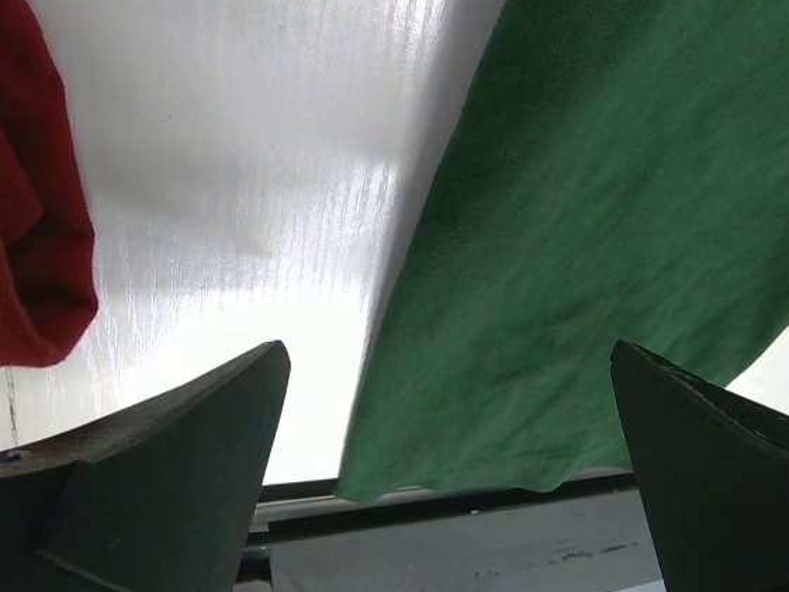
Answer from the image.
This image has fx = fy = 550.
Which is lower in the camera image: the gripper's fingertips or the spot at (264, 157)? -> The gripper's fingertips
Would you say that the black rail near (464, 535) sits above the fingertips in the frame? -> No
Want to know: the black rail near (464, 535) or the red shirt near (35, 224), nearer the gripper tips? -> The red shirt
